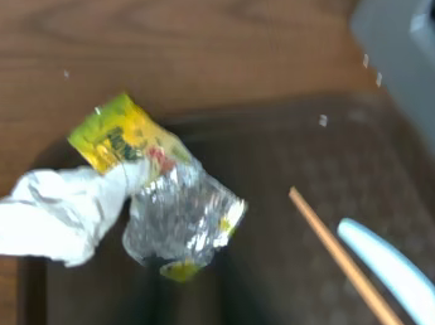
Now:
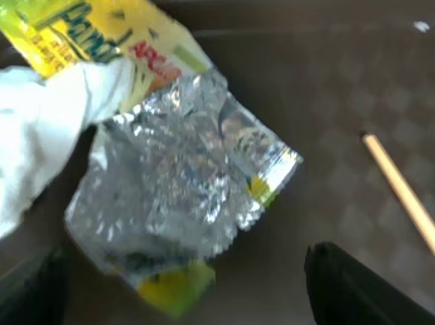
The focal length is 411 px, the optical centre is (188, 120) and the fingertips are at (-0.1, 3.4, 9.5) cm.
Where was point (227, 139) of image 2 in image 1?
[205, 200]
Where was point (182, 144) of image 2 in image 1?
[180, 204]
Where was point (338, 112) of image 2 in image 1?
[273, 178]
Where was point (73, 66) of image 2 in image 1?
[116, 166]
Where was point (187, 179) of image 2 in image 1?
[184, 224]
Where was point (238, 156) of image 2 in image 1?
[212, 209]
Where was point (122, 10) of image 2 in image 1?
[141, 130]
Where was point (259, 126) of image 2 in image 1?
[222, 191]
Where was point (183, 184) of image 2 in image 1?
[182, 227]
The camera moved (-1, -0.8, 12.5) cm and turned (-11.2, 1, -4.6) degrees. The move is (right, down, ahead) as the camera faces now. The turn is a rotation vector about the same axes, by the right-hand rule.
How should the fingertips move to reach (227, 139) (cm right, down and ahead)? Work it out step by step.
In image 1: (205, 200)
Lens distortion: small
Without the rotation = (205, 200) rotated by (11.2, -1, 4.6) degrees = (194, 120)
Parallax in x = 194 - 227 = -33 px
Pixels from centre = 194 - 188 = 6 px
Depth = (focal length × move right - pixels from centre × move ahead) / parallax = (411 × (-1) - 6 × 12.5) / (-33) = (-411 - 75) / (-33) = -486 / (-33) = 14.7 cm
Right of the camera = (x - centre x) × depth / focal length = (227 - 188) × 14.7 / 411 = 1.4 cm
Down from the camera = (y - centre y) × depth / focal length = (139 - 120) × 14.7 / 411 = 0.7 cm
From the fingertips = (right, down, depth) - fingertips = (1.4, 0.7, 14.7) - (-0.1, 3.4, 9.5) = (1.5, -2.7, 5.2) cm
Between the fingers? no
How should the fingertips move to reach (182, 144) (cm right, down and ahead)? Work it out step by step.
In image 1: (180, 204)
Lens distortion: small
Without the rotation = (180, 204) rotated by (11.2, -1, 4.6) degrees = (170, 121)
Parallax in y = 121 - 144 = -23 px
Pixels from centre = 121 - 120 = 1 px
Depth = (focal length × move down - pixels from centre × move ahead) / parallax = (411 × (-0.8) - 1 × 12.5) / (-23) = (-328.8 - 12.5) / (-23) = -341.3 / (-23) = 14.8 cm
Right of the camera = (x - centre x) × depth / focal length = (182 - 188) × 14.8 / 411 = -0.2 cm
Down from the camera = (y - centre y) × depth / focal length = (144 - 120) × 14.8 / 411 = 0.9 cm
From the fingertips = (right, down, depth) - fingertips = (-0.2, 0.9, 14.8) - (-0.1, 3.4, 9.5) = (-0.1, -2.5, 5.3) cm
Between the fingers? no
